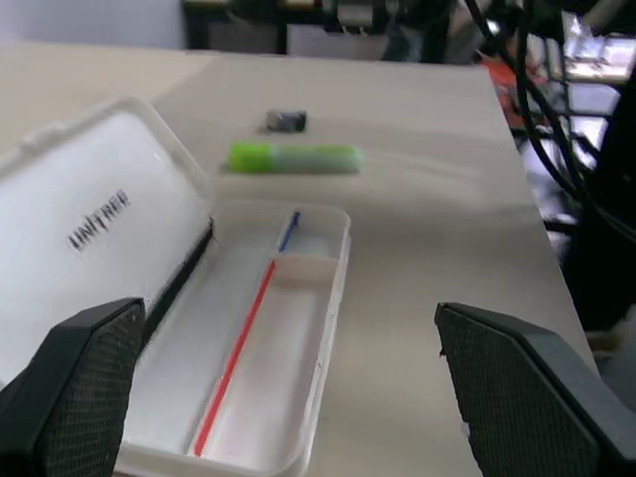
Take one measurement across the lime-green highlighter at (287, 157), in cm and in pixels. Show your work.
Physical size ≈ 11.0 cm
Endpoints: (228, 157), (361, 157)
Size in the image = 361 - 228 = 133 px
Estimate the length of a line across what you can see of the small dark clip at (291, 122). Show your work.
Physical size ≈ 4.1 cm
Endpoints: (266, 122), (305, 122)
Size in the image = 305 - 266 = 39 px
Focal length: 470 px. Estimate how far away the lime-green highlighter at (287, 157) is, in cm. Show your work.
Distance from the camera = focal length * physical size / size in the image = 470 * 11.0 / 133 = 38.9 cm
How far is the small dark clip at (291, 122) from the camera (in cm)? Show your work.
Distance from the camera = focal length * physical size / size in the image = 470 * 4.1 / 39 = 49.4 cm
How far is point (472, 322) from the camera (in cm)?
8.7
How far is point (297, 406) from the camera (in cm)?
19.8
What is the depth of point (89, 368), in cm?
7.1
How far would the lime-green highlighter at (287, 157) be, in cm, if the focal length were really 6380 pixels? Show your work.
Distance from the camera = focal length * physical size / size in the image = 6380 * 11.0 / 133 = 527.7 cm
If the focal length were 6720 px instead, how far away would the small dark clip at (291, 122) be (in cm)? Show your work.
Distance from the camera = focal length * physical size / size in the image = 6720 * 4.1 / 39 = 706.5 cm
